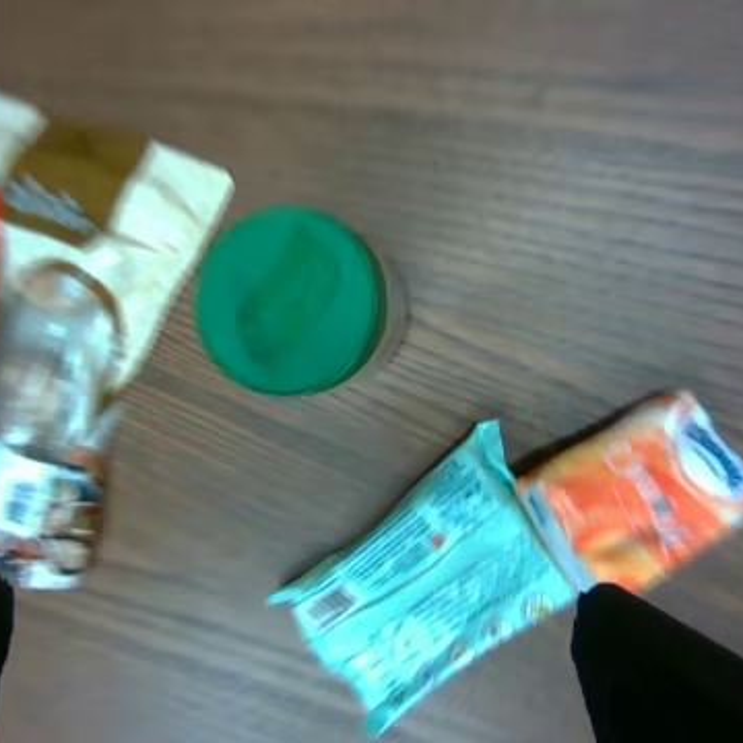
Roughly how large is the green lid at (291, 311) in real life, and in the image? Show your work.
Real size: about 6.3 cm
Edges: (291, 207), (291, 395)
Apparent size = 395 - 207 = 188 px
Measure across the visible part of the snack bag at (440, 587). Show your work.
Real size: about 6.5 cm
Edges: (388, 519), (487, 648)
Apparent size = sqrt((487 - 388)^2 + (648 - 519)^2) = 163 px
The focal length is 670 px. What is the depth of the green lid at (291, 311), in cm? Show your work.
Depth = focal length * real size / apparent size = 670 * 6.3 / 188 = 22.5 cm
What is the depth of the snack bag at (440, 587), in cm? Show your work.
Depth = focal length * real size / apparent size = 670 * 6.5 / 163 = 26.7 cm
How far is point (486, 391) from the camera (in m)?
0.29
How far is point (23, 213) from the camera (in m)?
0.32
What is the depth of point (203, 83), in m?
0.32
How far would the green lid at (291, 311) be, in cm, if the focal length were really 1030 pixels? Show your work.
Depth = focal length * real size / apparent size = 1030 * 6.3 / 188 = 34.5 cm
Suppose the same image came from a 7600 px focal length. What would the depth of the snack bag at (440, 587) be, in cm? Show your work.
Depth = focal length * real size / apparent size = 7600 * 6.5 / 163 = 303.1 cm
